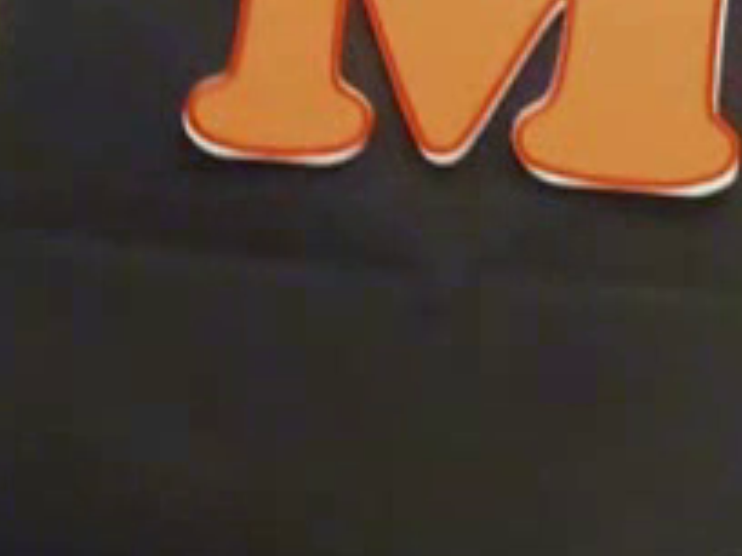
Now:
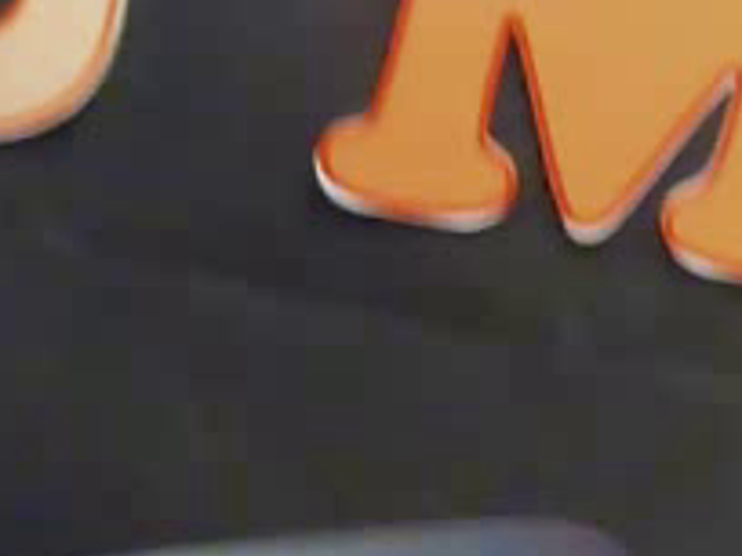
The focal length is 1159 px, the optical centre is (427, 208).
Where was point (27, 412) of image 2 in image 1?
out of view
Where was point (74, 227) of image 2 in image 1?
out of view
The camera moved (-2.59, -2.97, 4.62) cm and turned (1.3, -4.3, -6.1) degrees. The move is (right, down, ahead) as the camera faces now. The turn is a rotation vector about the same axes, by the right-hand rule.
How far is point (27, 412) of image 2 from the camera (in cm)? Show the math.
In image 1: out of view, so can't triangulate
Estimated depth ≈ 75.8 cm
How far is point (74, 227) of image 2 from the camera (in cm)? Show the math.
In image 1: out of view, so can't triangulate
Estimated depth ≈ 71.3 cm
